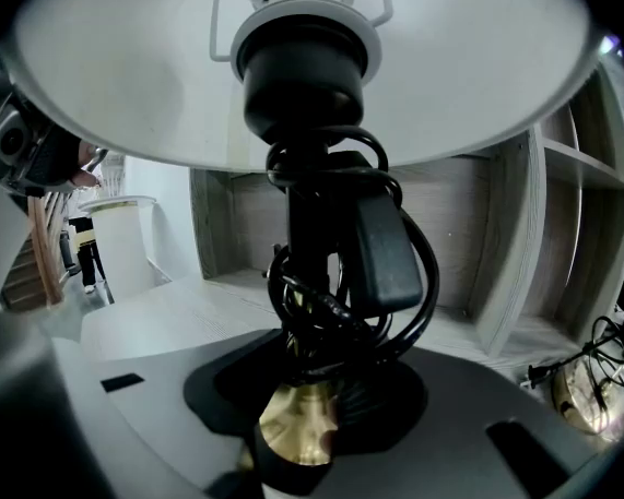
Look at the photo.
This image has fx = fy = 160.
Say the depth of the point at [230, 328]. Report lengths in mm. I'd say 220 mm.
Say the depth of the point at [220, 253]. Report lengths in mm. I'd say 419 mm.
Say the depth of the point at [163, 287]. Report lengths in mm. I'd say 321 mm.
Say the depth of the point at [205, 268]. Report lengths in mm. I'd say 384 mm.
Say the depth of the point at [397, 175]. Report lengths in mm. I'd say 253 mm.
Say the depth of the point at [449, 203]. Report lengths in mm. I'd say 224 mm.
